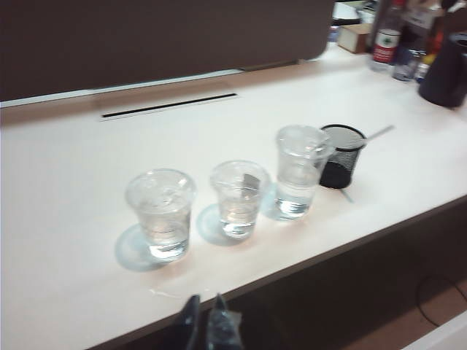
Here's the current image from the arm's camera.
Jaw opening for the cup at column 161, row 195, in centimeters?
8.3 centimeters.

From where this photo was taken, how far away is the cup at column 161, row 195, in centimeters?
45.8 centimeters.

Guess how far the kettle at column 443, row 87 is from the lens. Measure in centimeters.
95.3 centimeters.

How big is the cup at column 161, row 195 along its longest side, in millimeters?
137 millimeters.

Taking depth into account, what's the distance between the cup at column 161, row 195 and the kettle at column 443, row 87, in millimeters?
895 millimeters.

